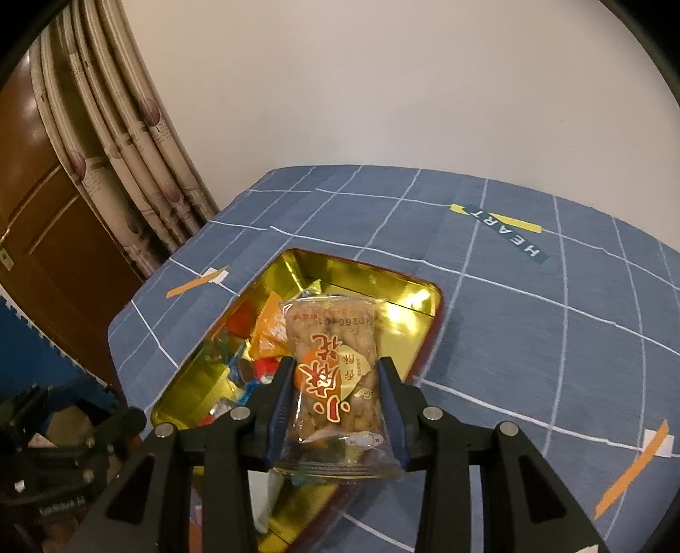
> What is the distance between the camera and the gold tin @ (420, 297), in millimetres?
215 millimetres
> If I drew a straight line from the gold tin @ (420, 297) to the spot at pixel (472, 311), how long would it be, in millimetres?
60 millimetres
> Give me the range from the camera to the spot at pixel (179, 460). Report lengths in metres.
0.056 metres
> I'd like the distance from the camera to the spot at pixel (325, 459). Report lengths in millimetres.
93 millimetres
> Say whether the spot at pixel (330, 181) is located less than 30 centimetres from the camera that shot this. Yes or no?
no
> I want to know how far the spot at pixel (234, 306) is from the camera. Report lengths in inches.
9.6 inches
